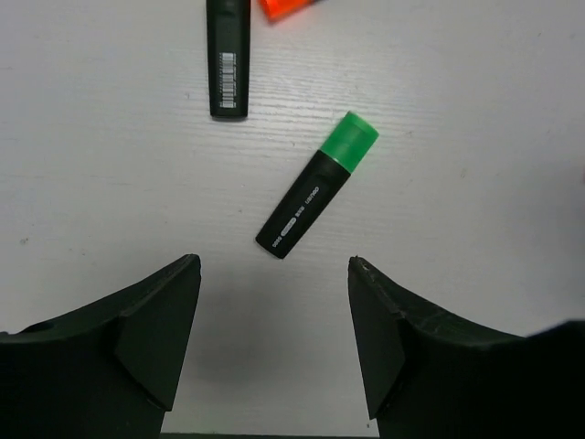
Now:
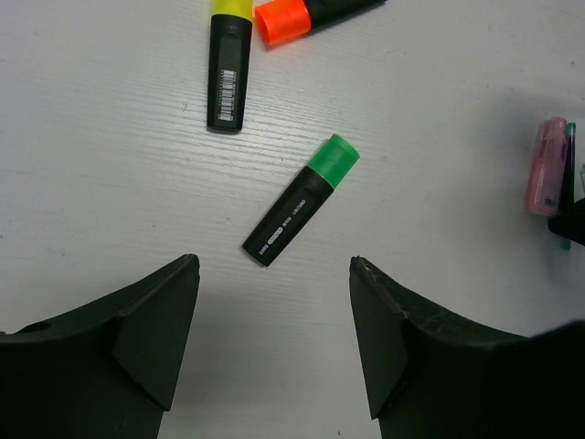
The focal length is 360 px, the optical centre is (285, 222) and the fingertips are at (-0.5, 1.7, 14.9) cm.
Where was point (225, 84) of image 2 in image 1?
[224, 69]
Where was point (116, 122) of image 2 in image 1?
[120, 119]
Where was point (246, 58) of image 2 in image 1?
[246, 38]
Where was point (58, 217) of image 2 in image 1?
[75, 218]
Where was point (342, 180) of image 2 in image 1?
[360, 162]
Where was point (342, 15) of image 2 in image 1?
out of view
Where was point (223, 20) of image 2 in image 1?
out of view
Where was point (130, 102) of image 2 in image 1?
[132, 97]
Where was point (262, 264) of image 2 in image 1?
[277, 257]
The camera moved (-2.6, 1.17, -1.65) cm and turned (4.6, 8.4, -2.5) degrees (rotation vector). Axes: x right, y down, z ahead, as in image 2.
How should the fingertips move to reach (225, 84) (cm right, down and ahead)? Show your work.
In image 1: (224, 69)
Lens distortion: small
Corrected for the turn = (224, 69) rotated by (-4.6, -8.4, 2.5) degrees = (177, 94)
Disparity in x = 177 − 225 = -48 px
Pixels from centre = 177 − 285 = -108 px
Depth = (focal length × move right − pixels from centre × move ahead) / disparity = (360 × (-2.6) − (-108) × (-1.65)) / (-48) = (-936 − 178.2) / (-48) = -1114.2 / (-48) = 23.2 cm
Right of the camera = (x − centre x) × depth / focal length = (225 − 285) × 23.2 / 360 = -3.9 cm
Down from the camera = (y − centre y) × depth / focal length = (84 − 222) × 23.2 / 360 = -8.9 cm
Offset = (right, down, depth) − fingertips = (-3.9, -8.9, 23.2) − (-0.5, 1.7, 14.9) = (-3.4, -10.6, 8.3) cm
Would closing now pinch that exact spot? no
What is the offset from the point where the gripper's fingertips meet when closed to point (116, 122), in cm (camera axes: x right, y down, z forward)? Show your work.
In image 1: (120, 119)
Lens distortion: small
Corrected for the turn = (120, 119) rotated by (-4.6, -8.4, 2.5) degrees = (60, 134)
Disparity in x = 60 − 116 = -56 px
Pixels from centre = 60 − 285 = -225 px
Depth = (focal length × move right − pixels from centre × move ahead) / disparity = (360 × (-2.6) − (-225) × (-1.65)) / (-56) = (-936 − 371.25) / (-56) = -1307.25 / (-56) = 23.3 cm
Right of the camera ≈ -11.1 cm
Down from the camera ≈ -6.6 cm
Offset = (right, down, depth) − fingertips = (-11.1, -6.6, 23.3) − (-0.5, 1.7, 14.9) = (-10.6, -8.3, 8.4) cm
Would closing now pinch that exact spot? no
